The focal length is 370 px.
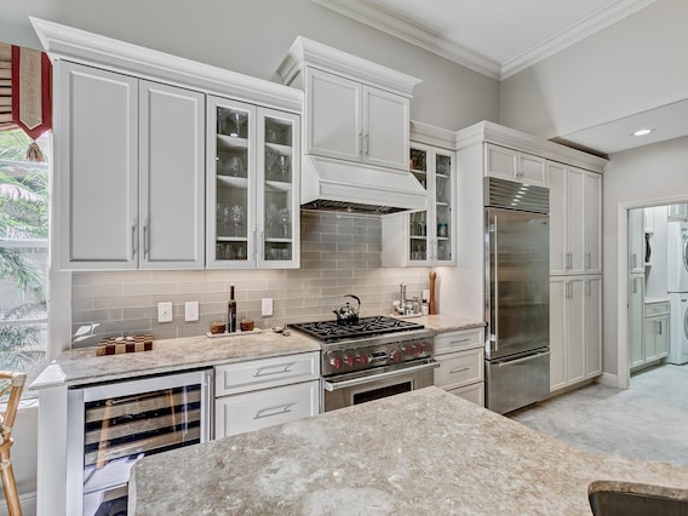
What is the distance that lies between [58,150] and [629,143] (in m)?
4.86

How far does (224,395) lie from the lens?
2.05m

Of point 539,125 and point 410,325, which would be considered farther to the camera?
point 539,125

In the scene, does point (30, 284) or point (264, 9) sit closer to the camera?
point (30, 284)

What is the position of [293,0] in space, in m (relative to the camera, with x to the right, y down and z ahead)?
(-0.39, -2.04, 2.97)

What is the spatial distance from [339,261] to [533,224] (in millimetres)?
1852

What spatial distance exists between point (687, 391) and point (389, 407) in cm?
471

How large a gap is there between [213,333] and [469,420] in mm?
1865

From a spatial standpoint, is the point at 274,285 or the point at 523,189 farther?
the point at 523,189

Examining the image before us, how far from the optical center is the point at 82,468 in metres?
1.76

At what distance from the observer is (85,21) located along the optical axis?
2275 mm

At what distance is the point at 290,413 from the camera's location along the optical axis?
87.9 inches

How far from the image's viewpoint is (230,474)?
2.78 ft

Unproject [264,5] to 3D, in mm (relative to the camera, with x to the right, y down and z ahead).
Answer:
(-597, -1913, 2854)

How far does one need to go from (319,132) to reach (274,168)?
15.7 inches

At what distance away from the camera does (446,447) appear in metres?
0.94

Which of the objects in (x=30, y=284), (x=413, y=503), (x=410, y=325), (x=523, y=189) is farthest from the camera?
(x=523, y=189)

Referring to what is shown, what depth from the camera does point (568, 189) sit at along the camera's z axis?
12.6 feet

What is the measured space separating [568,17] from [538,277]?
2.36 metres

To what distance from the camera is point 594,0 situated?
3.08 meters

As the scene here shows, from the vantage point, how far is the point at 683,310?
509cm

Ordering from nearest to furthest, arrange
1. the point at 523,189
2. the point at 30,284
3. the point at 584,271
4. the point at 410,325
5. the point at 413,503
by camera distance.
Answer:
the point at 413,503 < the point at 30,284 < the point at 410,325 < the point at 523,189 < the point at 584,271

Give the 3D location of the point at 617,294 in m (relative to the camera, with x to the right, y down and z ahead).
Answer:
(3.08, 0.42, 4.11)
